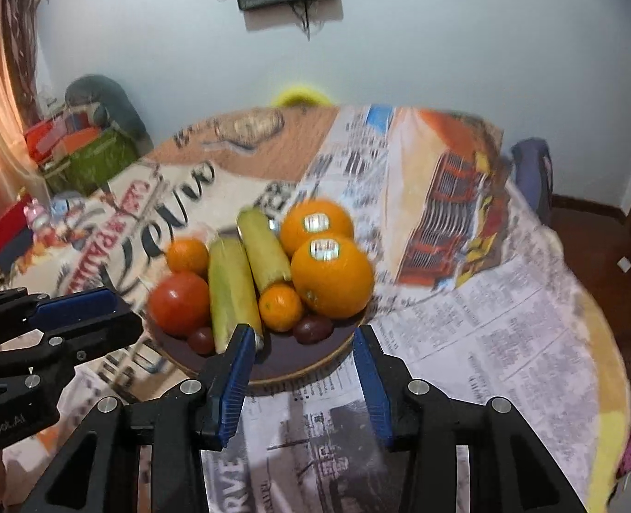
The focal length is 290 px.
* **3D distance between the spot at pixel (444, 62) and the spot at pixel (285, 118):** 885 mm
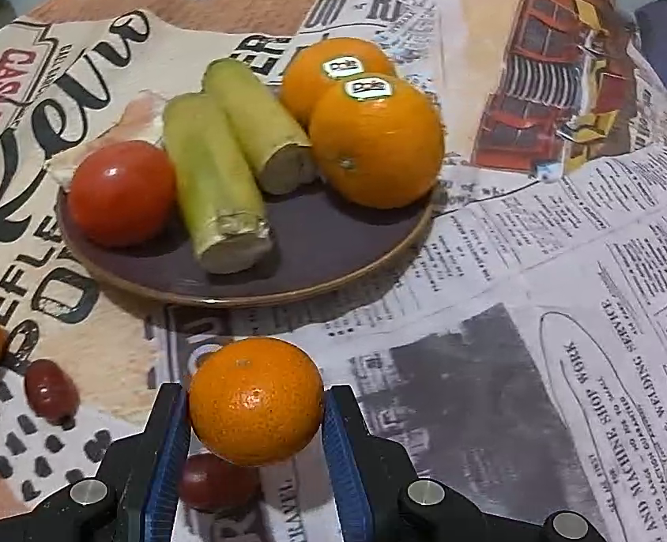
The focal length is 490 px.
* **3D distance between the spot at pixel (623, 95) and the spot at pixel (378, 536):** 344 mm
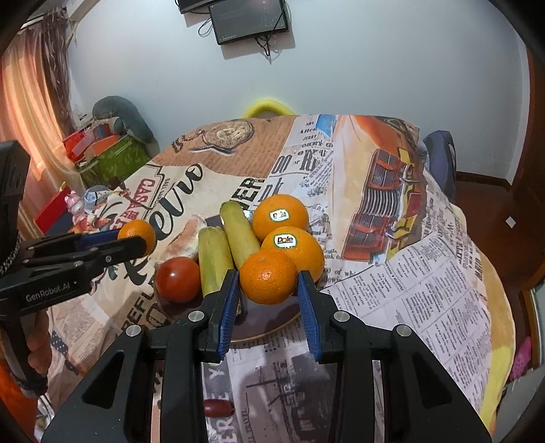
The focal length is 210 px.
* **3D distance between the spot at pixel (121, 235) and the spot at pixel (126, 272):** 146 mm
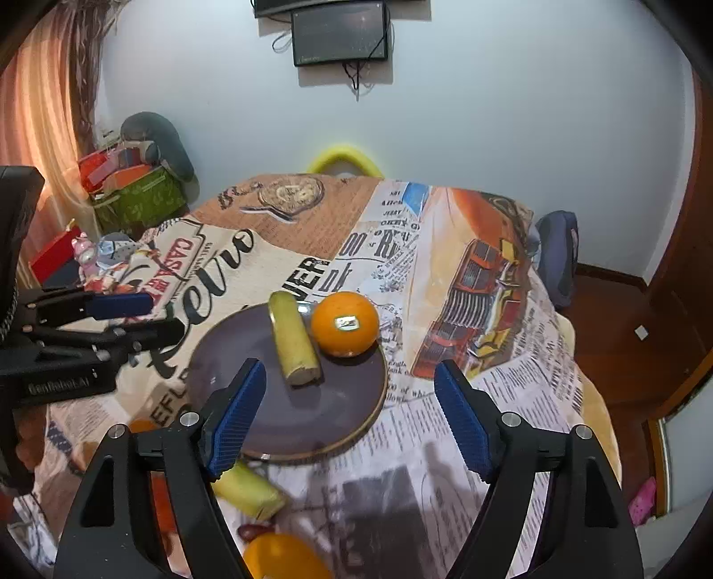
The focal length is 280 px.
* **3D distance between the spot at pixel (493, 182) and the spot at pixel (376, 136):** 566 mm
